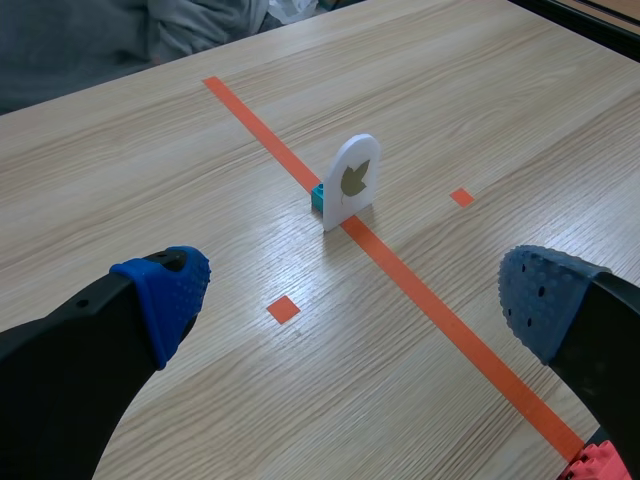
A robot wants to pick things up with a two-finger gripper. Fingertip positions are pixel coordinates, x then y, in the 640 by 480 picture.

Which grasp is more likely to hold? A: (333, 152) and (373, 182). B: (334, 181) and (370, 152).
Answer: A

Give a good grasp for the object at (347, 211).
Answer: [[305, 168], [389, 174]]

